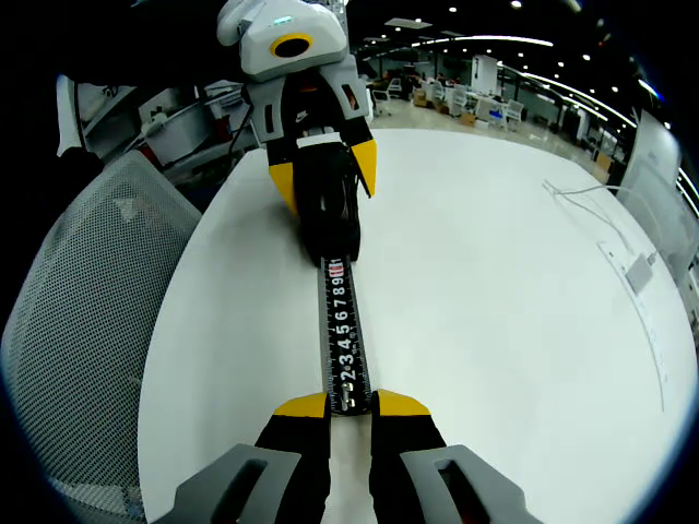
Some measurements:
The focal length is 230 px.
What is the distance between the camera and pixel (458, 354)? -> About 13.5 centimeters
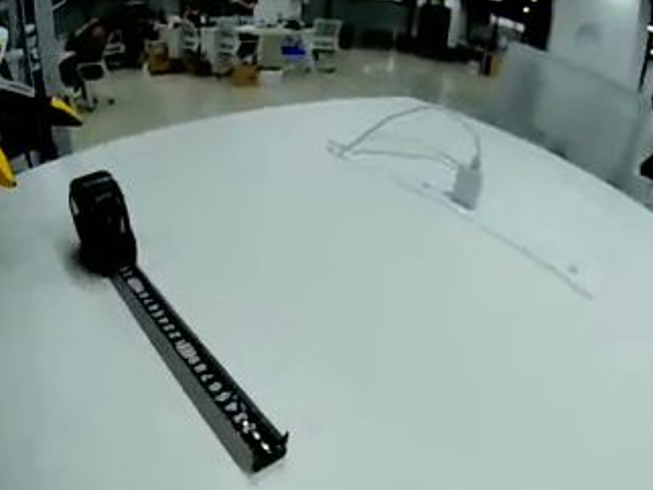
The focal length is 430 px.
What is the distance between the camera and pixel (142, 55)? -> About 460.8 centimeters
